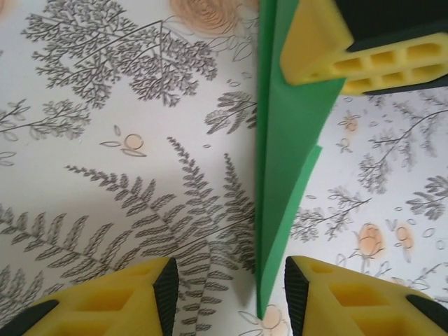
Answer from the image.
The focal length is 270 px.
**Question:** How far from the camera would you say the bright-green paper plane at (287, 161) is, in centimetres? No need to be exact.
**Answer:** 12 centimetres from the camera.

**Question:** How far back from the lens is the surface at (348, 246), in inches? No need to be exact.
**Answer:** I'd estimate 6 inches.

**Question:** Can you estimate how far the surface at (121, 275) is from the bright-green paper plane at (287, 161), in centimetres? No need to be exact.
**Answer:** Roughly 8 centimetres in a straight line.

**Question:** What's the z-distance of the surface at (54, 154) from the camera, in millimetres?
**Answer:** 109 millimetres or so.

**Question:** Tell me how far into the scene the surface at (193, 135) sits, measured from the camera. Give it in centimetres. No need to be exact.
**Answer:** About 13 centimetres.

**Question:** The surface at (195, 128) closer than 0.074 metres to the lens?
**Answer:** No.

